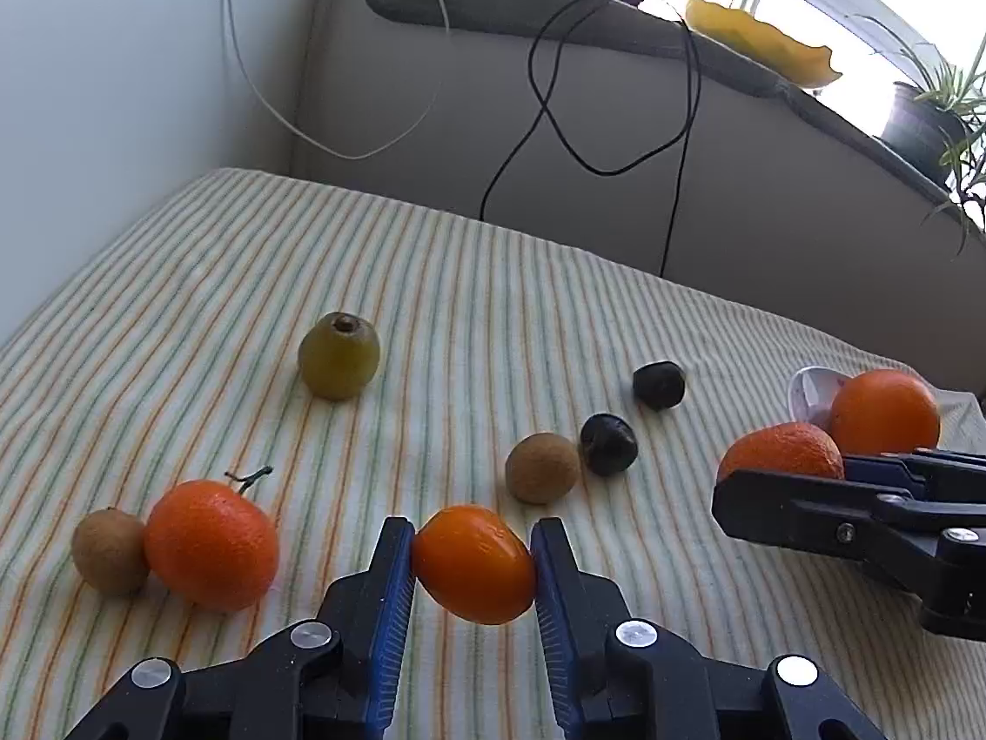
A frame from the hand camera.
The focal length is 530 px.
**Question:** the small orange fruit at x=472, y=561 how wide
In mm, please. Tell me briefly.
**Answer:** Maybe 29 mm.

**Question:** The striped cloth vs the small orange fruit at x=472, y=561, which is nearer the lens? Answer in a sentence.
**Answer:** I'd say the small orange fruit.

